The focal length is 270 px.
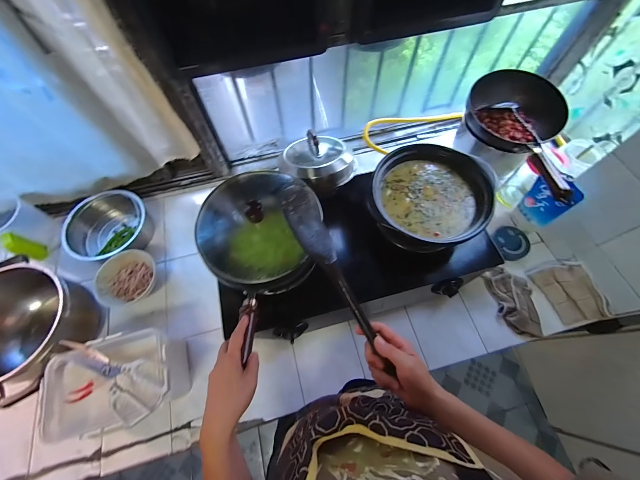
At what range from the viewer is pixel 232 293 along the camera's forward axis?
65.8cm

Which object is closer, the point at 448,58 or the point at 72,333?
the point at 72,333

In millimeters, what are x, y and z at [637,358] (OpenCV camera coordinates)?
(859, 320, 736)

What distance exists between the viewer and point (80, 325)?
0.62 metres

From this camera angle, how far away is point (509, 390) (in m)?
1.21

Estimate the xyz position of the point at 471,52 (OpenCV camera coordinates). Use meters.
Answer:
(0.458, -0.567, 0.824)

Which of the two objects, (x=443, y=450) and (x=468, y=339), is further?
(x=468, y=339)

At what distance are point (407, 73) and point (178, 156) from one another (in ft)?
2.36

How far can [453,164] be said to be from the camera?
0.70m

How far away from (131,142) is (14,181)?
343mm

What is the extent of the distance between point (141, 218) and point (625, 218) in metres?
1.15

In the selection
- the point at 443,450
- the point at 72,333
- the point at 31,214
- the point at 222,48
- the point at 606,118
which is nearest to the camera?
the point at 443,450

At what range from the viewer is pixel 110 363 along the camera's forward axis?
1.725ft

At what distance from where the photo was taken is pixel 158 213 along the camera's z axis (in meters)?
0.82

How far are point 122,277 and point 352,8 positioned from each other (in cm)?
80.2

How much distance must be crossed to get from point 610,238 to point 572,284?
0.14 m

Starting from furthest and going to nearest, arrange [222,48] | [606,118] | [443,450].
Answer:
[606,118] > [222,48] > [443,450]

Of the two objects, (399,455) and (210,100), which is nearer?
(399,455)

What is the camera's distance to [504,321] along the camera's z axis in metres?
0.67

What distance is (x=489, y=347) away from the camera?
0.65 metres

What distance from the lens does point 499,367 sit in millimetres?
1255

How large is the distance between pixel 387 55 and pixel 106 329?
3.412 ft

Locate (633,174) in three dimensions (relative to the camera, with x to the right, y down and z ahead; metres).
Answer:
(0.608, -0.127, 0.527)
